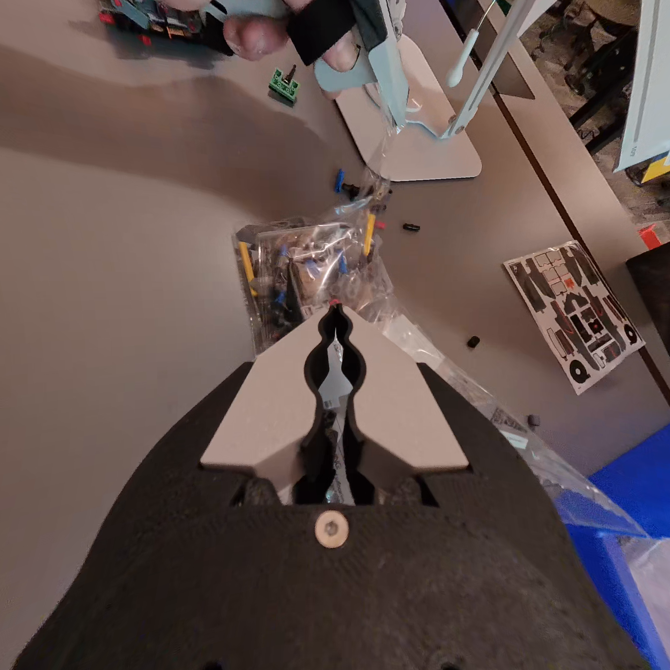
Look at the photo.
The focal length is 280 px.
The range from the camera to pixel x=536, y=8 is 1870mm.
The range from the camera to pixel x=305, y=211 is 232mm.
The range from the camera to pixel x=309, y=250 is 181mm.
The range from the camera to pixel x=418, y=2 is 414mm.
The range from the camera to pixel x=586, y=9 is 3159mm.
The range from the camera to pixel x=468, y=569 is 45mm.
